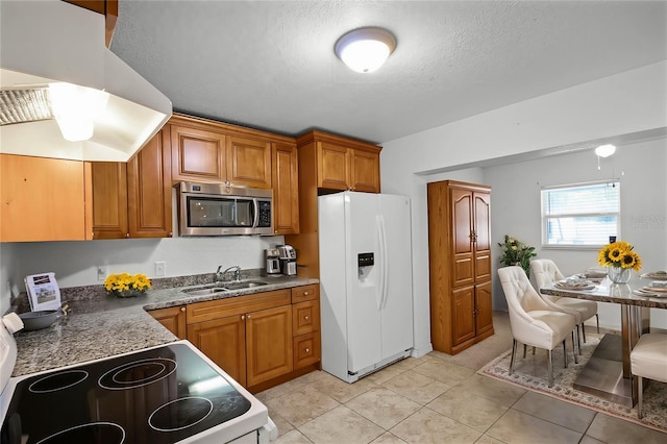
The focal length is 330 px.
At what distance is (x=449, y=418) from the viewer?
236cm

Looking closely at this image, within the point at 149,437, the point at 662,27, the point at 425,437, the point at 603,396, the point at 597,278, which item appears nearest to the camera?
the point at 149,437

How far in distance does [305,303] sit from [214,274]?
3.02 feet

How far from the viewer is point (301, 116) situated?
9.47ft

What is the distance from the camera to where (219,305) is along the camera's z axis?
256 cm

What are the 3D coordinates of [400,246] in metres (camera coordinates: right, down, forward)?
(0.71, 0.26, 3.48)

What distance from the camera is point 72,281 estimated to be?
249 cm

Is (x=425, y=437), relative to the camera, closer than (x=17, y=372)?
No

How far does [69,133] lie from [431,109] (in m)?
2.52

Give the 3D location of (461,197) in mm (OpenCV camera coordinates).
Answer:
(1463, -281, 3762)

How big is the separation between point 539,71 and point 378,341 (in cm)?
255

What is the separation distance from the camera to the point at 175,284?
292 centimetres

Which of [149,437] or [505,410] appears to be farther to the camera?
[505,410]

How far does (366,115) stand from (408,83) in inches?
25.5

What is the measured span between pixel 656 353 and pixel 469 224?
200cm

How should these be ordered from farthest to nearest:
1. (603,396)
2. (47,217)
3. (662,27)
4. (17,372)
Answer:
(603,396) > (662,27) > (47,217) > (17,372)

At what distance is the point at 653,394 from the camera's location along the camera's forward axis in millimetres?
2539

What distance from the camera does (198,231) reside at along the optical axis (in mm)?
2676

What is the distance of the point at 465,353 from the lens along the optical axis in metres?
3.58

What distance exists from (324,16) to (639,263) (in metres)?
3.20

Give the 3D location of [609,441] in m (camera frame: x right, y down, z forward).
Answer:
(1.72, 1.37, 2.05)

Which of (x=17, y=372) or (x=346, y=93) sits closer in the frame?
(x=17, y=372)

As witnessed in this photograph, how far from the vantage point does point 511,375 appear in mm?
2973
